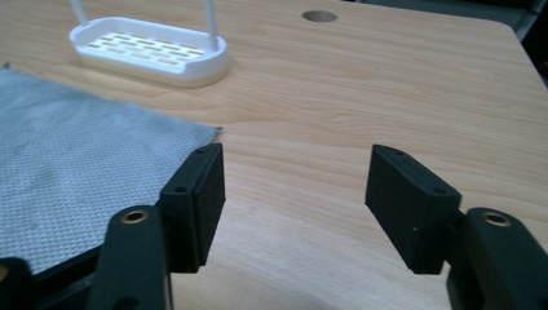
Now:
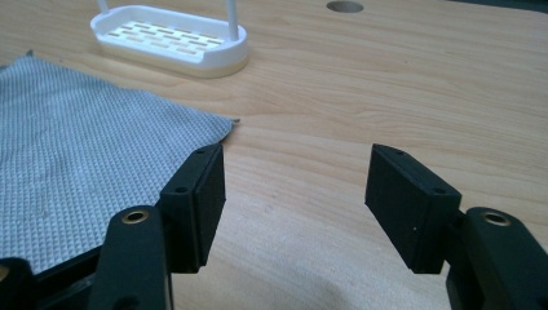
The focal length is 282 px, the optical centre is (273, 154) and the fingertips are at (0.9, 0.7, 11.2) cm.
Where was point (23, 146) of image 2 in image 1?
[6, 160]
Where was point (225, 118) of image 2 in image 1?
[209, 126]
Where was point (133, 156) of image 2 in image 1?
[120, 166]
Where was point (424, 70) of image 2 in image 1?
[393, 76]
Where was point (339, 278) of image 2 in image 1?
[319, 271]
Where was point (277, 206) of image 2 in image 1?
[260, 207]
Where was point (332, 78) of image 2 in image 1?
[309, 85]
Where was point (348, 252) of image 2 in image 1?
[327, 247]
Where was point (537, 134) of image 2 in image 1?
[493, 134]
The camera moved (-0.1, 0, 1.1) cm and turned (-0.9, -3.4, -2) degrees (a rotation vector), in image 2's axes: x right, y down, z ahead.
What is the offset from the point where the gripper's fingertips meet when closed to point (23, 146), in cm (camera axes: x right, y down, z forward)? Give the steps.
Same point in image 1: (6, 160)
Lens distortion: small
With the camera's turn undone = (6, 160) rotated by (0.9, 3.4, 2) degrees = (36, 147)
Disparity in x = 36 - 23 = 13 px
Pixels from centre = 36 - 273 = -237 px
Depth = (focal length * move right - pixels from centre * move ahead) / disparity = (282 * (-0.1) - (-237) * 1.1) / 13 = (-28.2 - (-260.7)) / 13 = 232.5 / 13 = 17.9 cm
Right of the camera = (x - centre x) * depth / focal length = (23 - 273) * 17.9 / 282 = -15.9 cm
Down from the camera = (y - centre y) * depth / focal length = (146 - 154) * 17.9 / 282 = -0.5 cm
Offset = (right, down, depth) - fingertips = (-15.9, -0.5, 17.9) - (0.9, 0.7, 11.2) = (-16.8, -1.2, 6.7) cm
If I closed now, would that point be between the fingertips? no
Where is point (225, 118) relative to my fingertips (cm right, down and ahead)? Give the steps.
Same point in image 1: (209, 126)
Lens distortion: small
With the camera's turn undone = (209, 126) rotated by (0.9, 3.4, 2) degrees = (227, 120)
Disparity in x = 227 - 225 = 2 px, too small to triangulate
Depth by eye: about 20.1 cm
Right of the camera = (x - centre x) * depth / focal length = (225 - 273) * 20.1 / 282 = -3.4 cm
Down from the camera = (y - centre y) * depth / focal length = (118 - 154) * 20.1 / 282 = -2.6 cm
Offset = (right, down, depth) - fingertips = (-3.4, -2.6, 20.1) - (0.9, 0.7, 11.2) = (-4.3, -3.3, 8.9) cm
If I closed now, would that point be between the fingertips? no
